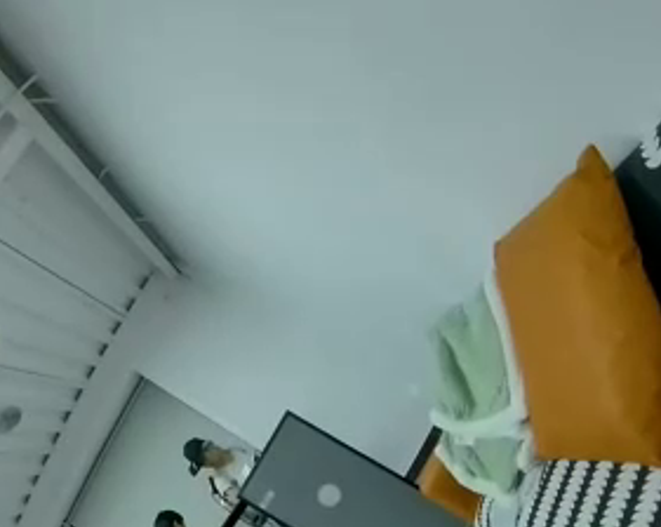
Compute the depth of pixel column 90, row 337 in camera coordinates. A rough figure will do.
200cm.
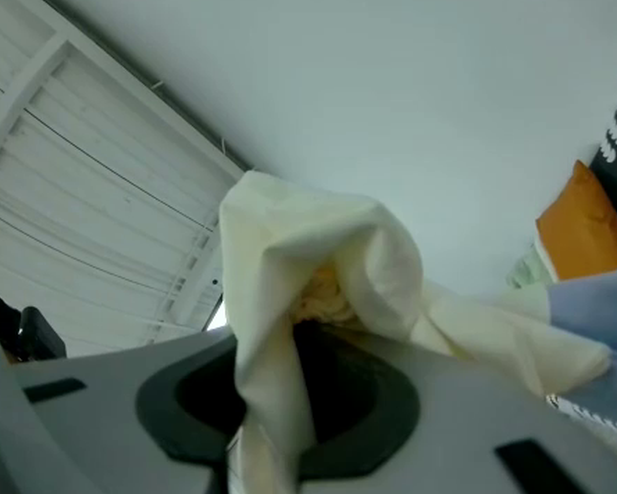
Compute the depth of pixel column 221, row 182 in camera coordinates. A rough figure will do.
153cm.
